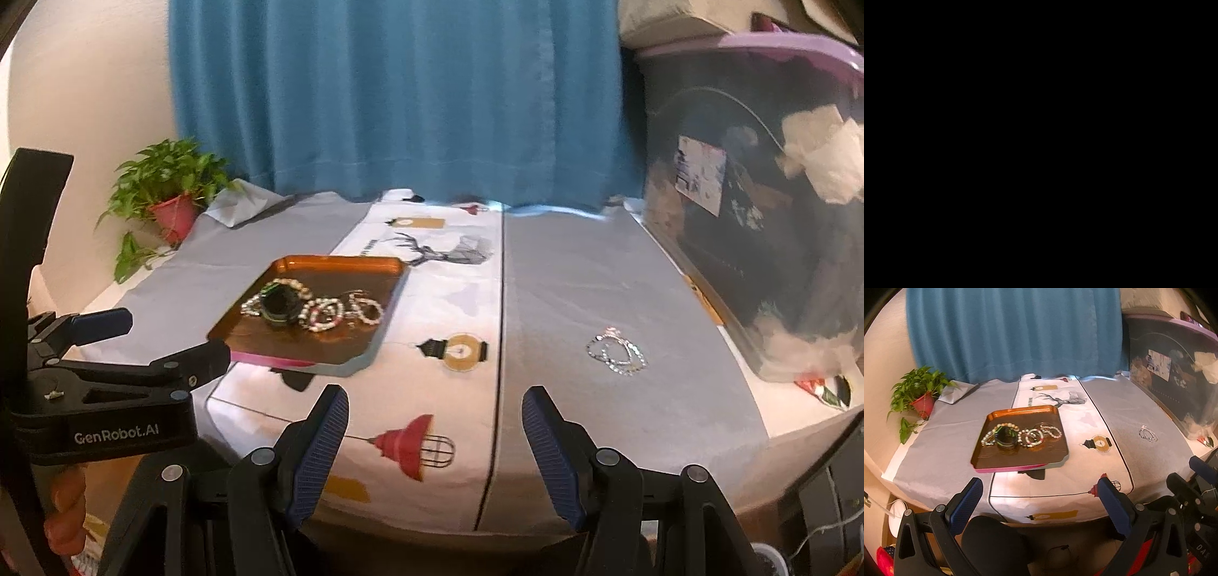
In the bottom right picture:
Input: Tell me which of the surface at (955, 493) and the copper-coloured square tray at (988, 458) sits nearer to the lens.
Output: The surface at (955, 493)
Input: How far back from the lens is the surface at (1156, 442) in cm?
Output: 31.8 cm
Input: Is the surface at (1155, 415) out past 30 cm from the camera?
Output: Yes
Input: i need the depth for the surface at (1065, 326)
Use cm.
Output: 49.5 cm
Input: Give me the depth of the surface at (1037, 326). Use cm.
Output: 49.1 cm
